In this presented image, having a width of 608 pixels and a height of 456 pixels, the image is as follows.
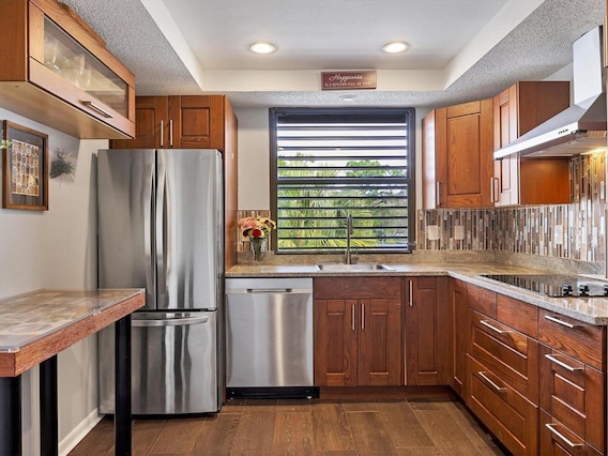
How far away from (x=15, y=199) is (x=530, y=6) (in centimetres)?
262

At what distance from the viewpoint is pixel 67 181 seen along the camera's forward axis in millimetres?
2676

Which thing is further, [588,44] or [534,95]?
[534,95]

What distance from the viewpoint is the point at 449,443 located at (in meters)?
2.63

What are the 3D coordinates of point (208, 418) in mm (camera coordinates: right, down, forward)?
(-637, 1263, 3034)

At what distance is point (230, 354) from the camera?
325cm

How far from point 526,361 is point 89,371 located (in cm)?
257

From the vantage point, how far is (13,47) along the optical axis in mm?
1641

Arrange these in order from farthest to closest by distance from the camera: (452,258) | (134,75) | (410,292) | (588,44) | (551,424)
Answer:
(452,258) > (410,292) > (134,75) > (588,44) > (551,424)

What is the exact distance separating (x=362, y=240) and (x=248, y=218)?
1004 millimetres

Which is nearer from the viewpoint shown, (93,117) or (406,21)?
(93,117)

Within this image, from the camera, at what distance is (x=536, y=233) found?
3381 millimetres

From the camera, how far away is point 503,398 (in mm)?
2452

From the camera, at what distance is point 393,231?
157 inches

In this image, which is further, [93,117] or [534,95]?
[534,95]

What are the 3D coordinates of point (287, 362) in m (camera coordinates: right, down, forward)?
(-0.12, 0.96, 3.27)

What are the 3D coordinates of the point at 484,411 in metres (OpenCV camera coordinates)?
(1.07, 1.08, 2.70)

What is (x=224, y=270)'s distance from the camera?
3.27 m

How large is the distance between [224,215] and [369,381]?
62.5 inches

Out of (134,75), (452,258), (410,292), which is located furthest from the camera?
(452,258)

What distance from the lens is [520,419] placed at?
7.43 ft

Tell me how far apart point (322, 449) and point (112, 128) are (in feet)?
6.90

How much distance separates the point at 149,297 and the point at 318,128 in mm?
1989
